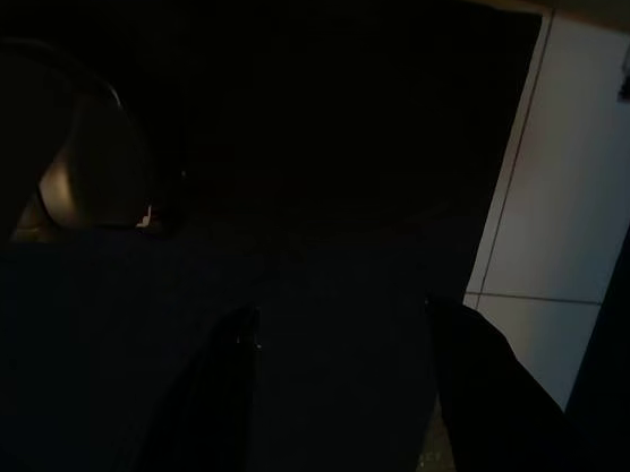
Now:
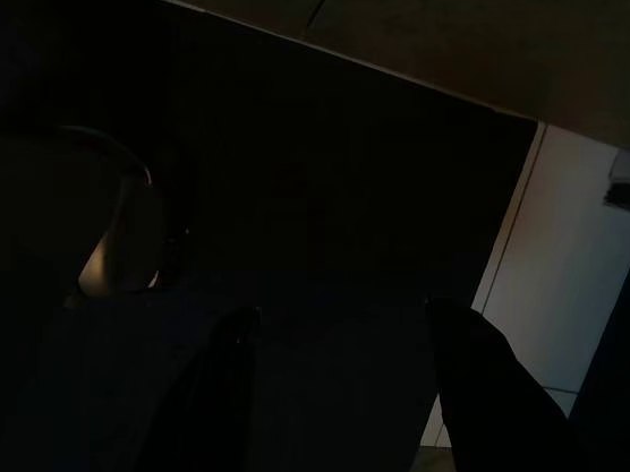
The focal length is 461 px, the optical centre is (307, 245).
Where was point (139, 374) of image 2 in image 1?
[154, 325]
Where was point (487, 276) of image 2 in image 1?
[500, 190]
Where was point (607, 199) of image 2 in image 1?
[622, 95]
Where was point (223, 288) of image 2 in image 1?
[227, 228]
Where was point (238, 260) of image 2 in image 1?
[239, 198]
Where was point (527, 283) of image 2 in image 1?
[542, 194]
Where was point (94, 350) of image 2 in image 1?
[105, 305]
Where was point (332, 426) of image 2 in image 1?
[354, 359]
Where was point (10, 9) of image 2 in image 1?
out of view
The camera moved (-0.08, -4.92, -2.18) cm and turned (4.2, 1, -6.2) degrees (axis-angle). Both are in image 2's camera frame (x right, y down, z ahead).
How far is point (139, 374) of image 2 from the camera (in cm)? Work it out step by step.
In image 1: (154, 325)
Lens distortion: small
Without the rotation = (154, 325) rotated by (-4.2, -1, 6.2) degrees = (133, 343)
Disparity in y = 343 - 374 = -31 px
Pixels from centre = 343 - 245 = 98 px
Depth = (focal length * move down - pixels from centre * move ahead) / disparity = (461 * (-4.92) - 98 * (-2.18)) / (-31) = (-2268.12 - (-213.64)) / (-31) = -2054.48 / (-31) = 66.3 cm
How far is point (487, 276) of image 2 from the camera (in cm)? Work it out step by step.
In image 1: (500, 190)
Lens distortion: small
Without the rotation = (500, 190) rotated by (-4.2, -1, 6.2) degrees = (493, 245)
Disparity in y = 245 - 276 = -31 px
Pixels from centre = 245 - 245 = 0 px
Depth = (focal length * move down - pixels from centre * move ahead) / disparity = (461 * (-4.92) - 0 * (-2.18)) / (-31) = (-2268.12 - 0) / (-31) = -2268.12 / (-31) = 73.2 cm
